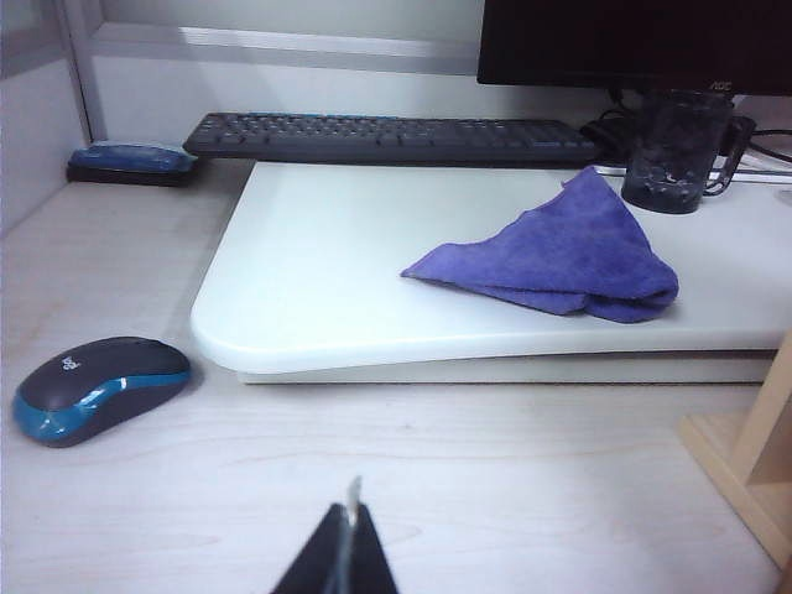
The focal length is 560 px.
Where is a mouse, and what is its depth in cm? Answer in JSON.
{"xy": [93, 387], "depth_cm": 31.0}
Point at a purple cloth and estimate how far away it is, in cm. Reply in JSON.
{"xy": [557, 254], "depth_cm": 37.0}
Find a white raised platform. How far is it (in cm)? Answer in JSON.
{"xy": [323, 322], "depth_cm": 33.9}
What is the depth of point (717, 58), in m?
0.61
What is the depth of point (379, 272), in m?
0.40
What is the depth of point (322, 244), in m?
0.43
